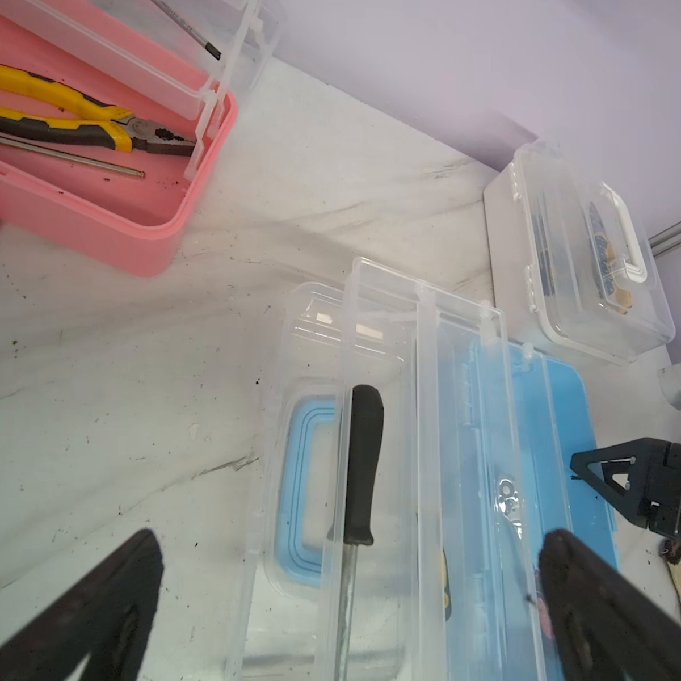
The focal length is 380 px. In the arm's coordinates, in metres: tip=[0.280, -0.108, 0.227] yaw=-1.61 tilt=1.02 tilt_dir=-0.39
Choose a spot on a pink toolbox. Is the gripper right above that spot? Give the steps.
Pink toolbox: pixel (45, 197)
Going straight down, the gripper lands at: (211, 543)
Gap right in the picture ~ -0.134 m
Gap up in the picture ~ 0.176 m
Picture right, in the arm's axes = (cos(yaw), sin(yaw)) = (cos(-1.61), sin(-1.61)) = (-0.039, -0.999)
Picture up, in the arm's axes = (-sin(yaw), cos(yaw)) = (0.999, -0.039)
Move = gap right * picture right + gap up * picture up = -0.134 * (-0.039, -0.999) + 0.176 * (0.999, -0.039) = (0.181, 0.127) m
Target = tip + move = (0.280, -0.108) + (0.181, 0.127) = (0.461, 0.019) m
Distance to move = sqrt(0.181**2 + 0.127**2) = 0.221 m
Lined up (within 0.02 m)? 0.221 >= 0.02, so no
